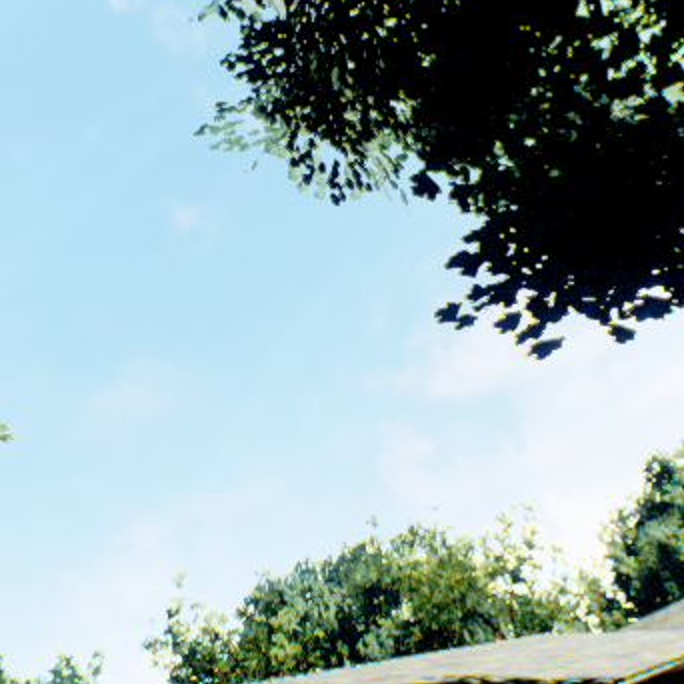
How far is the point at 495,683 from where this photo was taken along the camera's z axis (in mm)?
12077

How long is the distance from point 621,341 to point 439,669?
321 inches

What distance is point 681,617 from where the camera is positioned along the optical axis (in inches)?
1330

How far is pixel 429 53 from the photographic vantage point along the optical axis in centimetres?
1375

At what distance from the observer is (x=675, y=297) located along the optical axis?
10.6 metres

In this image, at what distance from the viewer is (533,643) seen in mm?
21716

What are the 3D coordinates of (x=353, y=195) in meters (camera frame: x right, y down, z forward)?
(0.26, -4.44, 18.47)

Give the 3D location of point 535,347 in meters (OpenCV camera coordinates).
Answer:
(2.69, -0.02, 9.44)

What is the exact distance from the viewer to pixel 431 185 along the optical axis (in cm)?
1166

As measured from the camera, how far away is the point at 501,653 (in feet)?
60.8

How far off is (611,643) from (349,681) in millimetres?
9681

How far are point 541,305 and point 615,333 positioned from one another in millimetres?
1432

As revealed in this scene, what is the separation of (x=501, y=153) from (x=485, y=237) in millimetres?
3196

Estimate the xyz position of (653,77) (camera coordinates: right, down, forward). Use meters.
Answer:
(4.14, -3.63, 8.64)

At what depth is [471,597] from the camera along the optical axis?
247 feet

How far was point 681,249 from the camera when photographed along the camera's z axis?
9.67 meters
